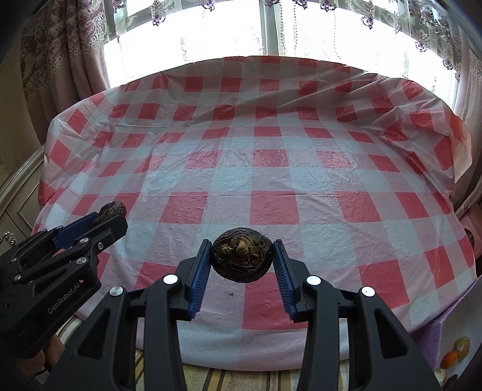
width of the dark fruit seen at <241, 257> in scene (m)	0.04
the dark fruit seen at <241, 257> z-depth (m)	0.10
